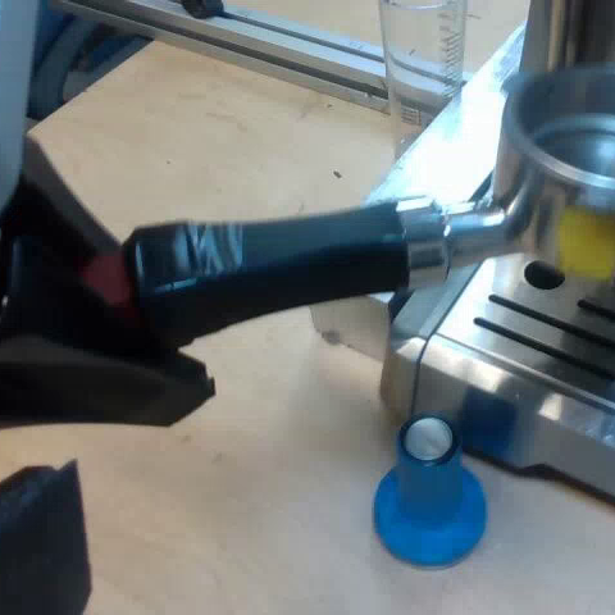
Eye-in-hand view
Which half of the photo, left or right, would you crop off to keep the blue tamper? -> Left
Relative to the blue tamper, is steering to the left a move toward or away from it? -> Away from
